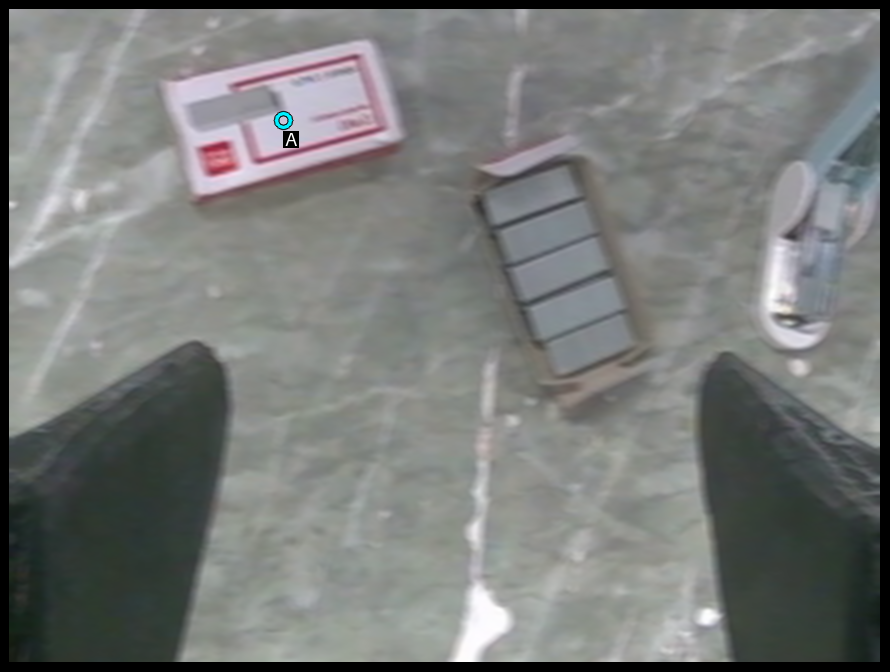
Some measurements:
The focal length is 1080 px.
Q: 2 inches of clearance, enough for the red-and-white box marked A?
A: Yep.
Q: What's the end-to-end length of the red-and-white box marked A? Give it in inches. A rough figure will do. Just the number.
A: 3
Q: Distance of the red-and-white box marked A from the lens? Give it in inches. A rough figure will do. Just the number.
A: 13
